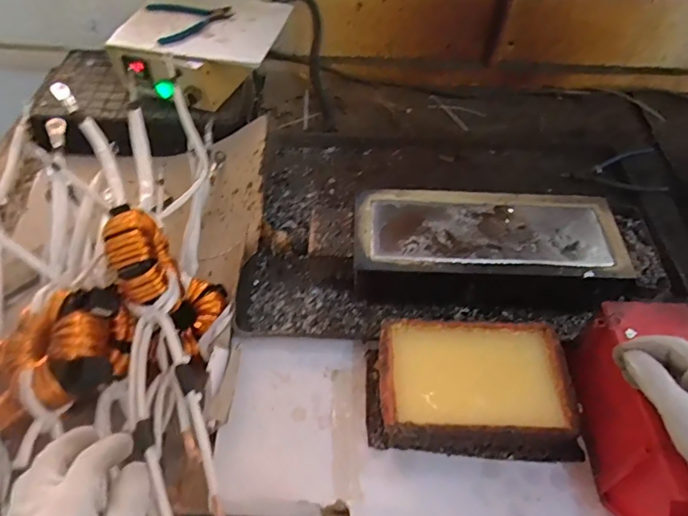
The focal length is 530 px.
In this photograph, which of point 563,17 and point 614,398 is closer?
point 614,398

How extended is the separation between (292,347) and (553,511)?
33.5 centimetres

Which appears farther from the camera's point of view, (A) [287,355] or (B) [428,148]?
(B) [428,148]

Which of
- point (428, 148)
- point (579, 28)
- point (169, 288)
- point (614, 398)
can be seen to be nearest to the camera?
point (614, 398)

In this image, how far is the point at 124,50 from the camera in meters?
0.855

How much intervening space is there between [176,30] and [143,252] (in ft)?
1.649

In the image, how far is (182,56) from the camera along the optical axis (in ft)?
2.767

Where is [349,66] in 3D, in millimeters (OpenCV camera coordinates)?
(11, -391, 1073)

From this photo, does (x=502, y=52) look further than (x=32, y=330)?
Yes

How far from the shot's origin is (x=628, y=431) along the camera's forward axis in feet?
1.642

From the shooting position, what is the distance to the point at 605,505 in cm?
53.0

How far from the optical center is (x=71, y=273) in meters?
0.621

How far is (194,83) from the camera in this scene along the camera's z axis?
85.7 centimetres

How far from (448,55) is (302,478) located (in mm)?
854

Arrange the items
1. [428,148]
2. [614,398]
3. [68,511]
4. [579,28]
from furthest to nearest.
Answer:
[579,28]
[428,148]
[614,398]
[68,511]

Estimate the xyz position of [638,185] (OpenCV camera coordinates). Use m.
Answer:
(0.462, -0.114, 0.817)

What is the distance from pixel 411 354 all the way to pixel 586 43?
0.797m

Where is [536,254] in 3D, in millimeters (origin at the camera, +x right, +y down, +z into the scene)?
(239, -4, 648)

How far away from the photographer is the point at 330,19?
3.365 ft

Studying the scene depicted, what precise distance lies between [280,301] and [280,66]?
0.580 meters

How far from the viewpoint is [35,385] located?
53.1 centimetres

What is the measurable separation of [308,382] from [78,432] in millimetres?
268

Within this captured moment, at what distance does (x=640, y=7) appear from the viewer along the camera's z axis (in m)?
0.922
